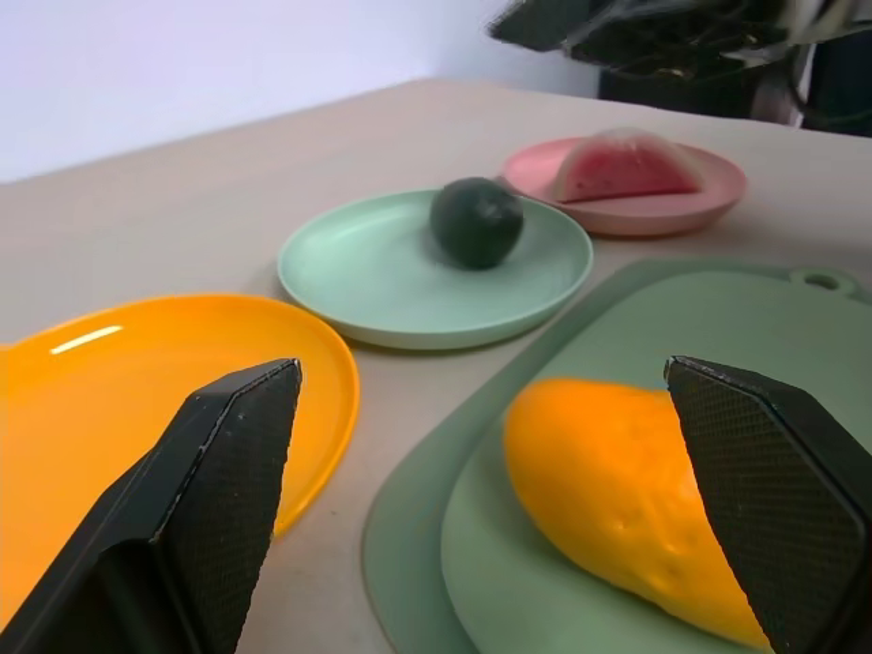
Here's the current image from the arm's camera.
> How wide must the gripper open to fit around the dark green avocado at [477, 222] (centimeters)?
5.9
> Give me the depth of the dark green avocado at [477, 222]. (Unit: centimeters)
32.1
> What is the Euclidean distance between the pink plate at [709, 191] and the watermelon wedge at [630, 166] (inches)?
2.7
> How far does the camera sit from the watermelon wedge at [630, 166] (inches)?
15.1
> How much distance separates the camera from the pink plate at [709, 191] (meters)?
0.402
